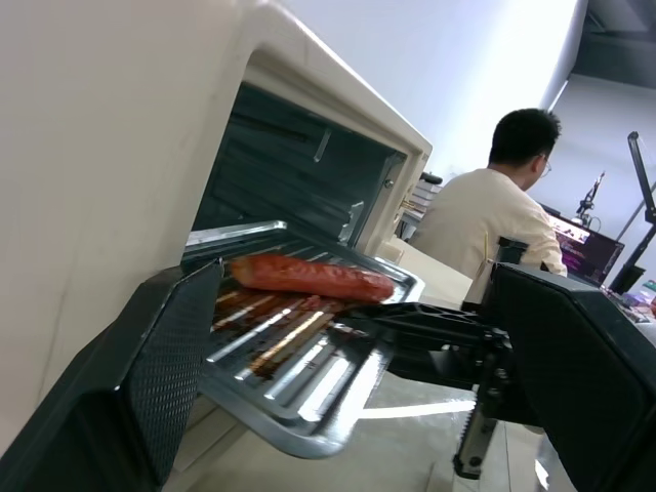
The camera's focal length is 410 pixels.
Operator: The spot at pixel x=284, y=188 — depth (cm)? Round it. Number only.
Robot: 40
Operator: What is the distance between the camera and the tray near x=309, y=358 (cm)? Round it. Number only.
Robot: 20
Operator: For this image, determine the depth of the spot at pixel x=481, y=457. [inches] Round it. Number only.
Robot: 9
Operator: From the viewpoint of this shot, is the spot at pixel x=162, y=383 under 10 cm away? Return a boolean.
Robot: true
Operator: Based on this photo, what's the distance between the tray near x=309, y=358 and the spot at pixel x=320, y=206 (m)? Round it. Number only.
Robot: 0.22
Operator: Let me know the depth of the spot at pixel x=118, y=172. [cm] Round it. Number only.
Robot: 10
